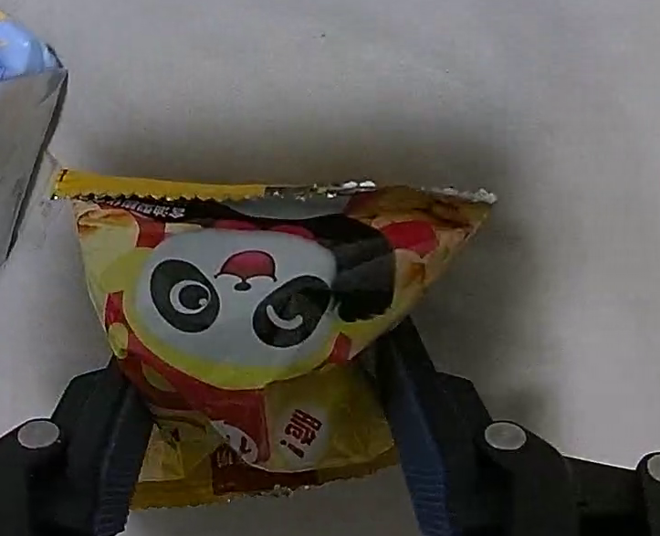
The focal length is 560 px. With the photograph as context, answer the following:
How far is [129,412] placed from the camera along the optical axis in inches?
3.26

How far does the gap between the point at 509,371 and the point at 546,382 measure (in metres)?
0.011

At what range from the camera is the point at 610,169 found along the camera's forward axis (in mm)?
114

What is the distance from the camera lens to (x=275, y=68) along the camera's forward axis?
109mm

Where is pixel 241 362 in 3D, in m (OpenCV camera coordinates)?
(-0.013, 0.014, 0.081)

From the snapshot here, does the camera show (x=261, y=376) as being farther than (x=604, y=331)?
No

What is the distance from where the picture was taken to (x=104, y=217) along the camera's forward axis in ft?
0.271

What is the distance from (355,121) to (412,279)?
1.58 inches

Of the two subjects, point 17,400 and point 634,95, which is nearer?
point 634,95

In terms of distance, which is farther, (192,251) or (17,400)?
(17,400)

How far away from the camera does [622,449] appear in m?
0.136

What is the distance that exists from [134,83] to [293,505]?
0.373ft

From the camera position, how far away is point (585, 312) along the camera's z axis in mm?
124

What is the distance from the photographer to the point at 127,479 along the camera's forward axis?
0.078 meters

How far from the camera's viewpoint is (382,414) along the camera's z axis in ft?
0.344

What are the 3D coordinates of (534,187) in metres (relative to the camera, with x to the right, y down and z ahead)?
(0.044, -0.016, 0.116)

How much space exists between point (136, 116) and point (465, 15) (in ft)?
0.240

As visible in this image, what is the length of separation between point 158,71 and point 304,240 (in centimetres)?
5.6

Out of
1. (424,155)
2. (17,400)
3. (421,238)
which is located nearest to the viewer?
(421,238)

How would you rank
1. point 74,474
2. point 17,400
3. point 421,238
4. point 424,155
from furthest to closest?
point 17,400, point 424,155, point 421,238, point 74,474

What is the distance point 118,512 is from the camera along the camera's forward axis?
7.1cm

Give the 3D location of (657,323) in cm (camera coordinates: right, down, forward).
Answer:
(8.2, 1.7, 12.5)

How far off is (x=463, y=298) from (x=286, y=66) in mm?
63
